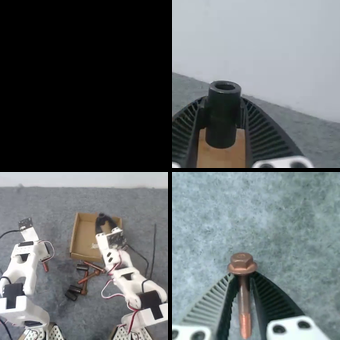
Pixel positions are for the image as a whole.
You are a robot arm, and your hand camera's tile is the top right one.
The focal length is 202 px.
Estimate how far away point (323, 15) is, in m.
0.306
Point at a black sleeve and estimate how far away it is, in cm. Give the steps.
Position in the image: (223, 114)
Edge pixels: (205, 114), (239, 114)
Size in pixels = 239 − 205 = 34 px
Real size ≈ 1.9 cm
Distance = focal length × real size / size in pixels = 202 × 1.9 / 34 = 11.3 cm
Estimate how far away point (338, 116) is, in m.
0.349
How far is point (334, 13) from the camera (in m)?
0.302
